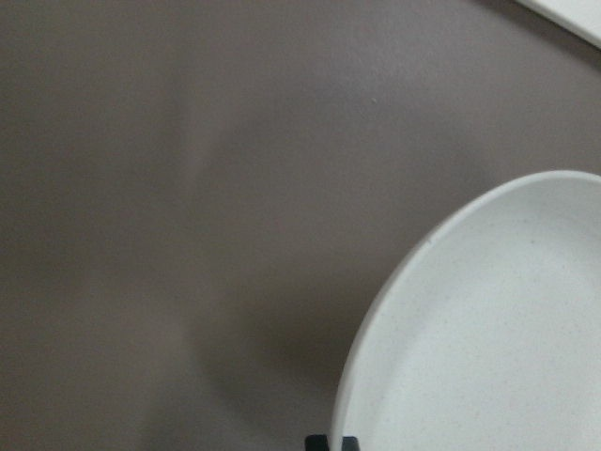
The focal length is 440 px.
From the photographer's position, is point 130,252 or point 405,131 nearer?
point 130,252

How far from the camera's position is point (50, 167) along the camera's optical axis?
0.647ft

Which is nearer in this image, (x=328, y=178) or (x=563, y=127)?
(x=328, y=178)

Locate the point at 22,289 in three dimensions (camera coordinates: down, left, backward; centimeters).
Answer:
(2.7, 12.4, -19.3)

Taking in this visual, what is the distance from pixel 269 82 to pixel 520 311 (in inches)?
6.48

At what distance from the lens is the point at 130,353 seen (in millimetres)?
207

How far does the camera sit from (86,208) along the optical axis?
0.20 meters

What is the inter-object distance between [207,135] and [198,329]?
96 mm

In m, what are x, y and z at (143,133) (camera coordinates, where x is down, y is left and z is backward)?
(-0.045, 0.076, -0.210)

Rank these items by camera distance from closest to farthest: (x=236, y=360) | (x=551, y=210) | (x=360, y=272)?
(x=551, y=210), (x=236, y=360), (x=360, y=272)

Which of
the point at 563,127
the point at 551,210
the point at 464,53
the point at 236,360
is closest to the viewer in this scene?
the point at 551,210

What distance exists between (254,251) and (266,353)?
5.4 cm

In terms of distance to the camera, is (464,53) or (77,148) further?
(464,53)

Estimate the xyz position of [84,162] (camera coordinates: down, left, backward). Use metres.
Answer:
(-0.030, 0.100, -0.202)

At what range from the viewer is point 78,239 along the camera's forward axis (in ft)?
0.66

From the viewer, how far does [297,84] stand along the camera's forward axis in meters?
0.23

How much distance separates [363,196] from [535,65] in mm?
153

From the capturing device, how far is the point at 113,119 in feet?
0.68

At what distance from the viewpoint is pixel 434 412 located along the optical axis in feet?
0.59

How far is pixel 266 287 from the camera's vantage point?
227 mm

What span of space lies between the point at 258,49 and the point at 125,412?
0.19 metres

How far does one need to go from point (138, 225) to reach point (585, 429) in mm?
235

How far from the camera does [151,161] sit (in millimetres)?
211
